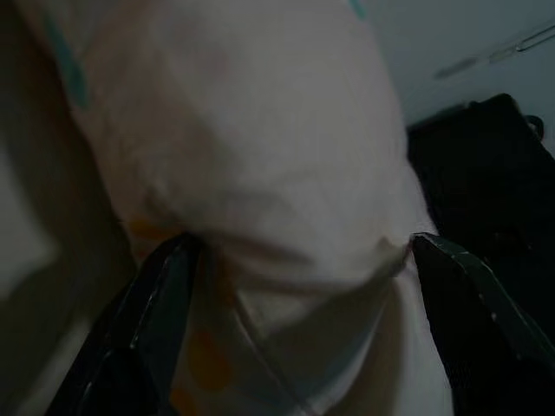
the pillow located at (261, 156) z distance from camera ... 8.1 cm
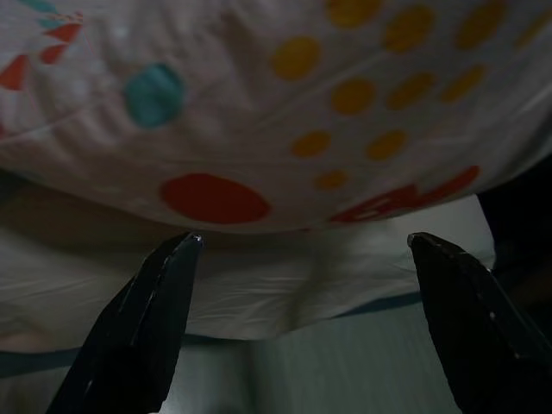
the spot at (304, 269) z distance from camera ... 41.2 cm
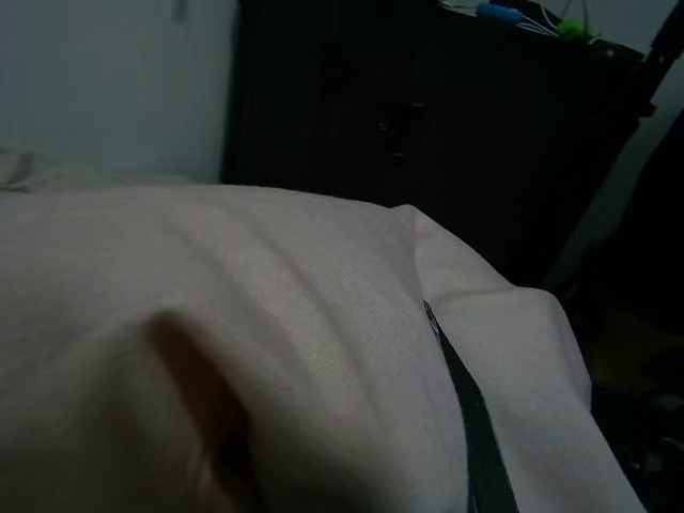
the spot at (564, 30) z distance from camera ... 54.3 cm
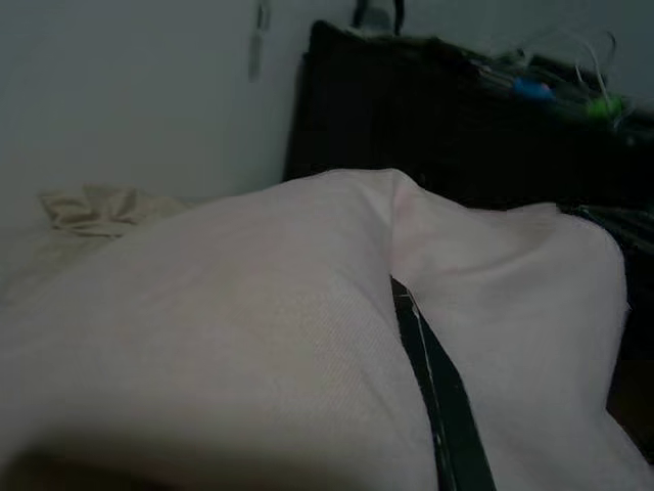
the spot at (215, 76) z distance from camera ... 85.3 cm
